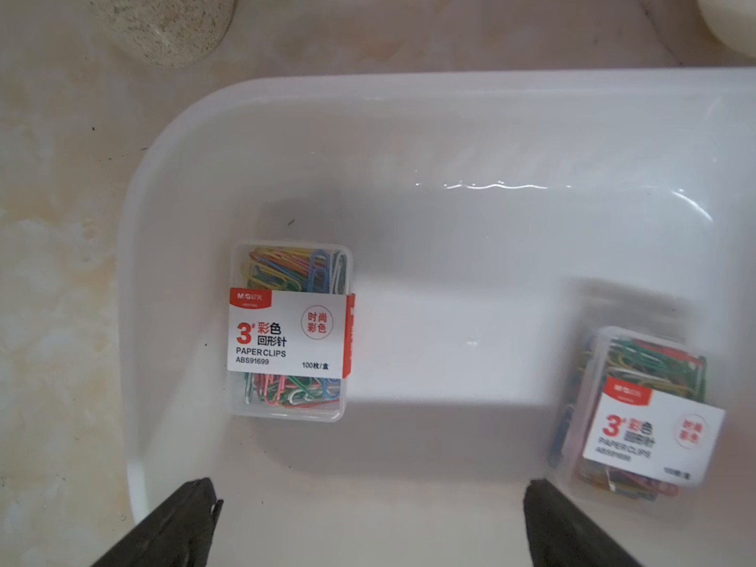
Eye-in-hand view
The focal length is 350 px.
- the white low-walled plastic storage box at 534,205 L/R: right
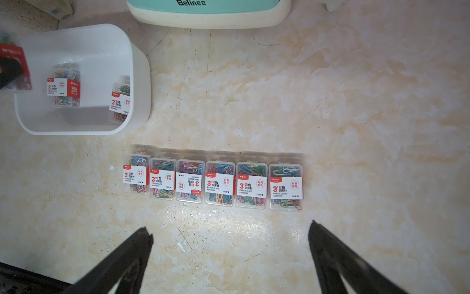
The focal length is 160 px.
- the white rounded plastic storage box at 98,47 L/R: left
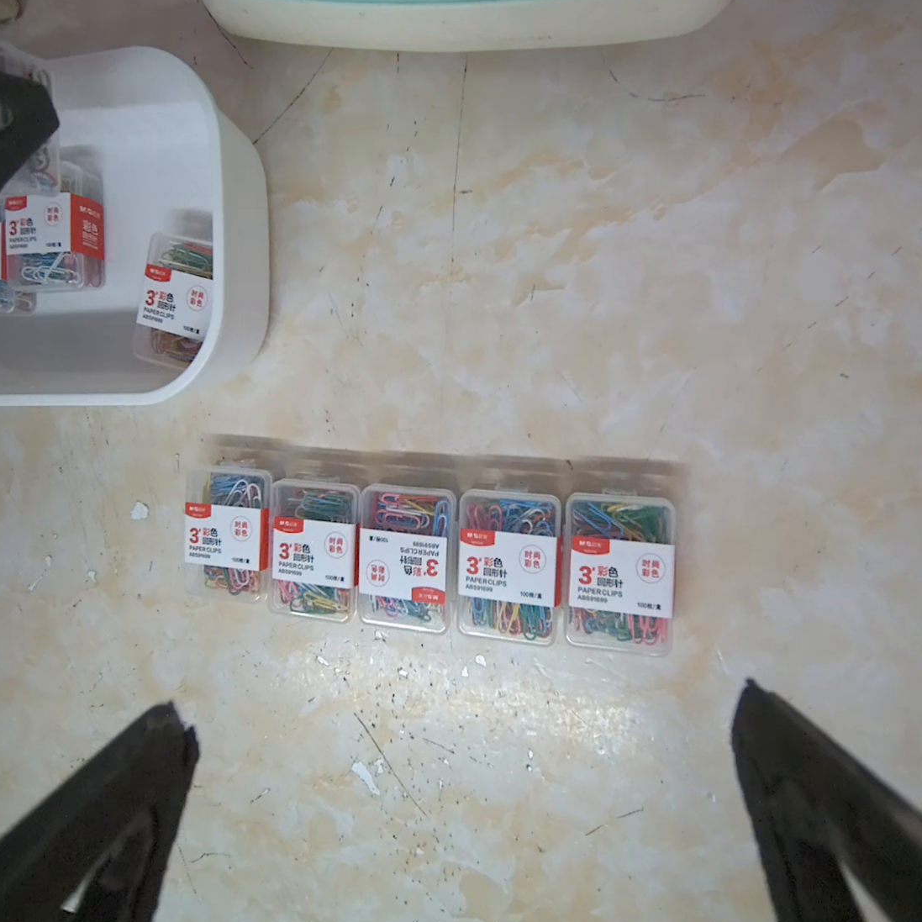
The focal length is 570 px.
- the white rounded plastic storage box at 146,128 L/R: left
